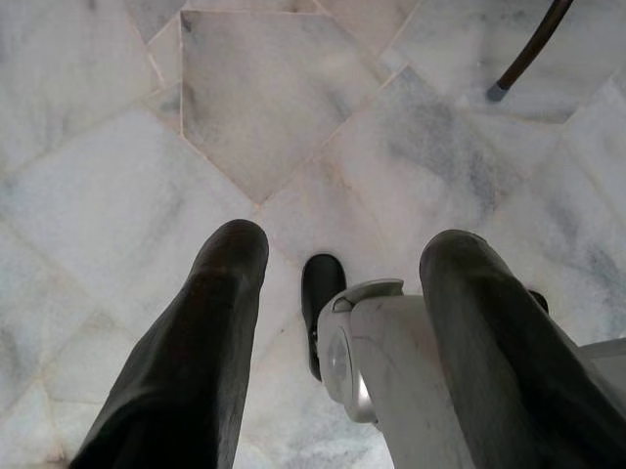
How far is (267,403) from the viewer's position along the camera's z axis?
63.3 centimetres

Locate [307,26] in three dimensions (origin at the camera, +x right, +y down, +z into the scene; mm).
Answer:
(-8, -341, 663)

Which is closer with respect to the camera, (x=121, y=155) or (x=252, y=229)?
(x=252, y=229)

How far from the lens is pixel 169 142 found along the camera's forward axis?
0.65 meters

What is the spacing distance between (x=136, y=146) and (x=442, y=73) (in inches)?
20.47

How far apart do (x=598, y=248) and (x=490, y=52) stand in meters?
0.37

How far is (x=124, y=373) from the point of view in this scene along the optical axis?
62 millimetres

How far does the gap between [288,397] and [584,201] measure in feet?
1.91

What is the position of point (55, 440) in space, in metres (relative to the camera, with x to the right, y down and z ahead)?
(-0.412, 0.335, 0.638)

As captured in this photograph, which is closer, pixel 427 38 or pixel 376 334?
pixel 376 334

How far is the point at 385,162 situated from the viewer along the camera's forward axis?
25.75 inches

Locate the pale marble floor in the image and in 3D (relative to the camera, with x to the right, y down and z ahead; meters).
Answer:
(264, 108), at (-0.079, -0.202, 0.655)

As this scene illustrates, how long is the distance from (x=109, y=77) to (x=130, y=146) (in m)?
0.12

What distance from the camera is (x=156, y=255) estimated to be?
647 millimetres

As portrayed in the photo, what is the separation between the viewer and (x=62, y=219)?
653 mm

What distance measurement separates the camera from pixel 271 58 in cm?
66.0

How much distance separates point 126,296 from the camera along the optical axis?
645 mm
